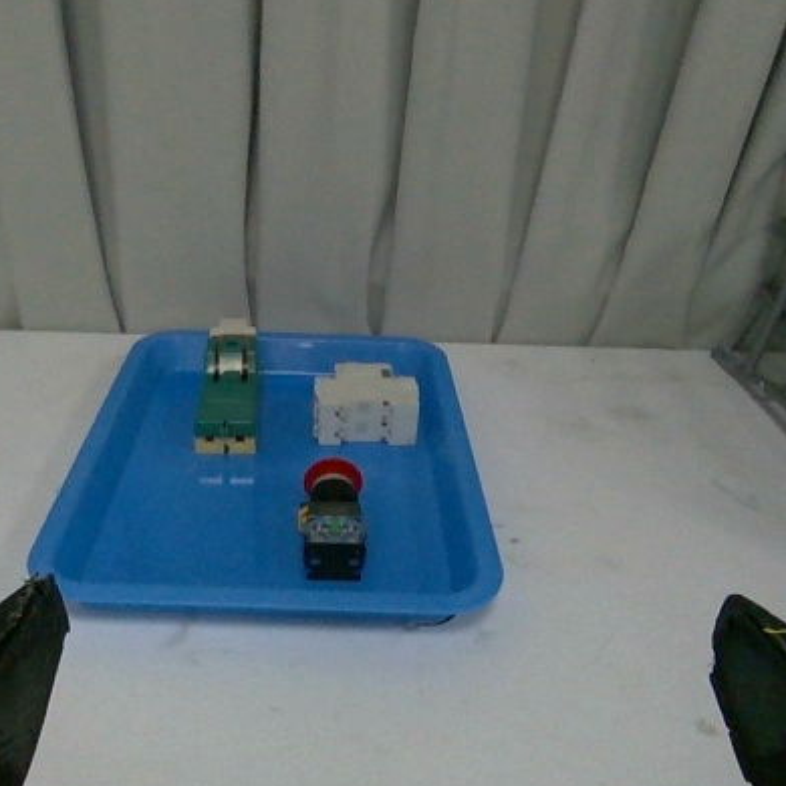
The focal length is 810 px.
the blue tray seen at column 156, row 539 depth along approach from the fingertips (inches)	12.8
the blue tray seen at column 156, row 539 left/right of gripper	left
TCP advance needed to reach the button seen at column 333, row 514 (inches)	12.1
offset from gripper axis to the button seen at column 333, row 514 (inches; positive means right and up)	0.4, -8.6
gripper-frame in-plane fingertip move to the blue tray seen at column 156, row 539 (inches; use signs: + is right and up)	-4.0, -9.9
